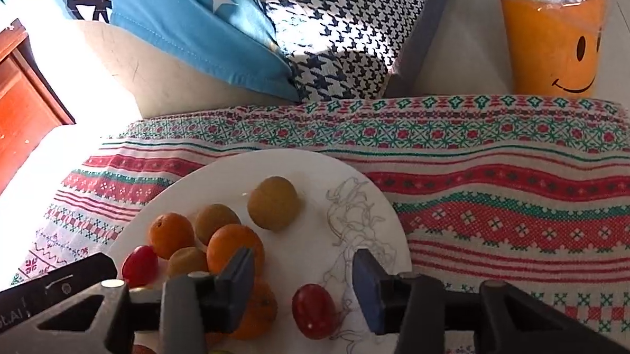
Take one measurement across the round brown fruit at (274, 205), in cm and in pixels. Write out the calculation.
True size ≈ 2.9 cm
Endpoints: (256, 187), (292, 222)
Size in pixels = √((292 − 256)² + (222 − 187)²) = 50 px
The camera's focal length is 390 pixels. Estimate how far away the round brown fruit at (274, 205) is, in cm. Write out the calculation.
Distance = focal length × true size ÷ size in pixels = 390 × 2.9 ÷ 50 = 22.6 cm
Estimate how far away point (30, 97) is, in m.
0.419
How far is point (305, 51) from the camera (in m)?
0.369
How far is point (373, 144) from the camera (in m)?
0.248
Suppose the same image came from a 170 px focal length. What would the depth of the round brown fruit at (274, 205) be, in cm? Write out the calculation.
Distance = focal length × true size ÷ size in pixels = 170 × 2.9 ÷ 50 = 9.9 cm
